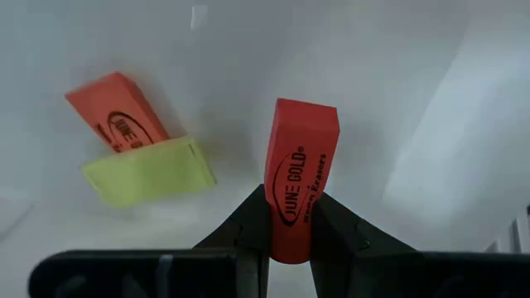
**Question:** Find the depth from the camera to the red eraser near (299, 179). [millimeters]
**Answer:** Approximately 80 millimeters.

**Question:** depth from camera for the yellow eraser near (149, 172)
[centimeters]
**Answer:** Approximately 10.1 centimeters.

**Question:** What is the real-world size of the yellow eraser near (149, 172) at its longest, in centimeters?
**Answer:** Approximately 4.6 centimeters.

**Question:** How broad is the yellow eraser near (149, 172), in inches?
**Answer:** Approximately 0.9 inches.

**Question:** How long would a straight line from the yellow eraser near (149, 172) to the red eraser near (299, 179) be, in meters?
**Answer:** Approximately 0.058 meters.

